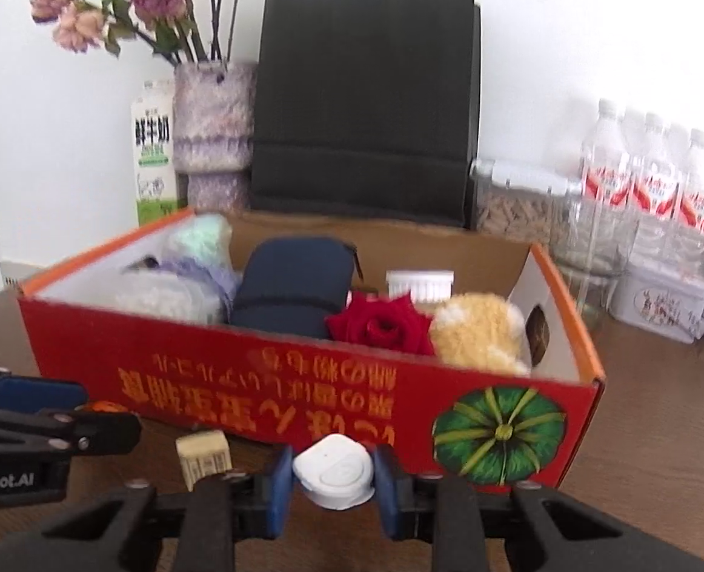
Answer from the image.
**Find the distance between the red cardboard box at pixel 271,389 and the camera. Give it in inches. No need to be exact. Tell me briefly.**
Looks like 8 inches.

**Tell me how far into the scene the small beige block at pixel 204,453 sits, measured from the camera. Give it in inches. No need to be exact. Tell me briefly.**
Roughly 7 inches.

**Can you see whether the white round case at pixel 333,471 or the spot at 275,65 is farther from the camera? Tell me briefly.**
That would be the spot at 275,65.

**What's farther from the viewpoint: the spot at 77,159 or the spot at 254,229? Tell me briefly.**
It would be the spot at 77,159.

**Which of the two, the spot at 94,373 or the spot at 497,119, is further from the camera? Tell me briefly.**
I'd go with the spot at 497,119.

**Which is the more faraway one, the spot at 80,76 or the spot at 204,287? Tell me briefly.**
The spot at 80,76, by depth.

